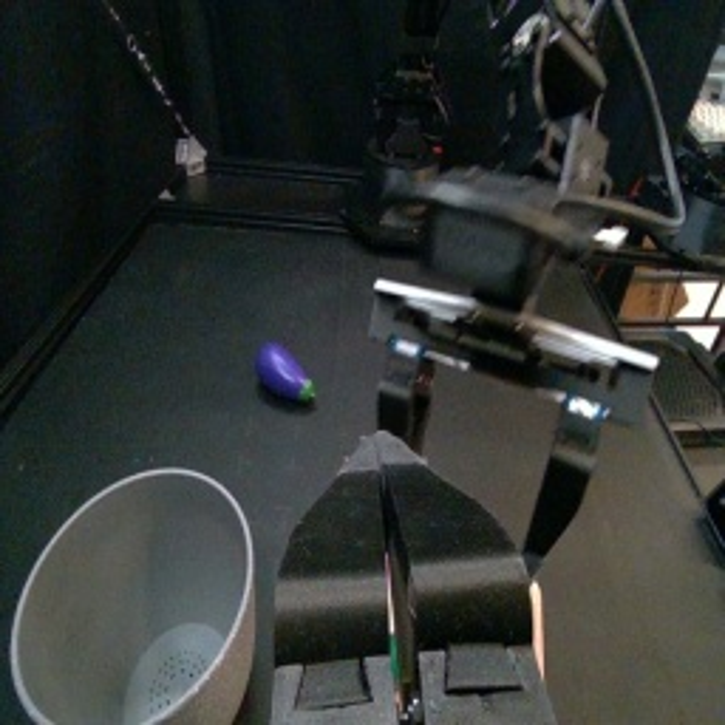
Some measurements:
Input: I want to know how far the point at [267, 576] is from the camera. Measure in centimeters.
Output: About 40.5 centimeters from the camera.
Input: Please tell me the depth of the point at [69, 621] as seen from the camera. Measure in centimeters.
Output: Looks like 29.2 centimeters.
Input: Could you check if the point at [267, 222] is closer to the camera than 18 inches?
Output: nope
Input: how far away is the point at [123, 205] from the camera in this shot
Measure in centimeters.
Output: Estimated at 77.1 centimeters.
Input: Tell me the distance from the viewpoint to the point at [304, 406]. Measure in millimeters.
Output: It's about 543 millimeters away.
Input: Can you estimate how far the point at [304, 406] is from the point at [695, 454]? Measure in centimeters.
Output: It's about 56.3 centimeters.
